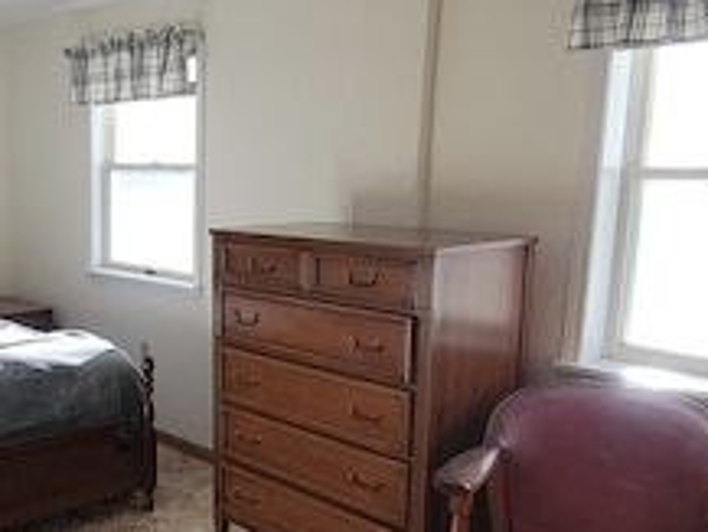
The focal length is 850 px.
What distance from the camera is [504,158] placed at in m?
2.63

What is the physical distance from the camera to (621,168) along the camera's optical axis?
251cm

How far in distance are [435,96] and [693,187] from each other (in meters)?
0.79

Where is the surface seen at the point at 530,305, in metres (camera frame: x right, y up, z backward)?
(0.49, -0.12, -2.59)

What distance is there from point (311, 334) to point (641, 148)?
1023 millimetres

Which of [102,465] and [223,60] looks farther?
[223,60]

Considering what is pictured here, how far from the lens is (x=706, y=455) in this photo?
211cm

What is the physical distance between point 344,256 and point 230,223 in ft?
4.20

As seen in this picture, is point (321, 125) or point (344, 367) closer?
point (344, 367)

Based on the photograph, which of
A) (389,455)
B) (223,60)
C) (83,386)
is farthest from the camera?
(223,60)

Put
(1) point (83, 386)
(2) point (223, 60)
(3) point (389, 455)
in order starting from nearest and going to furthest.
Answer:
(3) point (389, 455)
(1) point (83, 386)
(2) point (223, 60)

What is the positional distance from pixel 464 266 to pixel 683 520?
2.56ft

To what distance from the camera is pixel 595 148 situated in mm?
2458

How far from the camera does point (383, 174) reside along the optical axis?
2.91 metres

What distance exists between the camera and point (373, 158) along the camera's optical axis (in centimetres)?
294

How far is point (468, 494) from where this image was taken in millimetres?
1913

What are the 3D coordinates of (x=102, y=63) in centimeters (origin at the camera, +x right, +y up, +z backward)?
(-116, 93, -379)

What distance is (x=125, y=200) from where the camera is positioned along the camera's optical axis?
13.2ft

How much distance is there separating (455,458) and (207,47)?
6.95ft

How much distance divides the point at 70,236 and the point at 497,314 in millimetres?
2581

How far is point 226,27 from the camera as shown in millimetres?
3422

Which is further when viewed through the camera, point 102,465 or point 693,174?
point 102,465

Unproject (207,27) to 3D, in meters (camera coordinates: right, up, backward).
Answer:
(-0.63, 0.98, -3.49)
